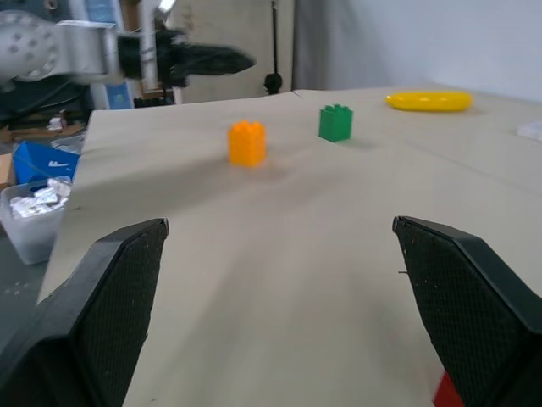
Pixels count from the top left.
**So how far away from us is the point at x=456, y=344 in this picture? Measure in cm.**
Roughly 7.1 cm.

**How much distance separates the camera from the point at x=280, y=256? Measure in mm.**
That's 223 mm.

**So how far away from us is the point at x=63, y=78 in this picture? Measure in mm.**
300 mm or so.

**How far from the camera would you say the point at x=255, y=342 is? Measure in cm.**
About 16.3 cm from the camera.

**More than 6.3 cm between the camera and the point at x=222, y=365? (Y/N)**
Y

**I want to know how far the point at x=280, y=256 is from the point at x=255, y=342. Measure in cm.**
approx 7.0 cm

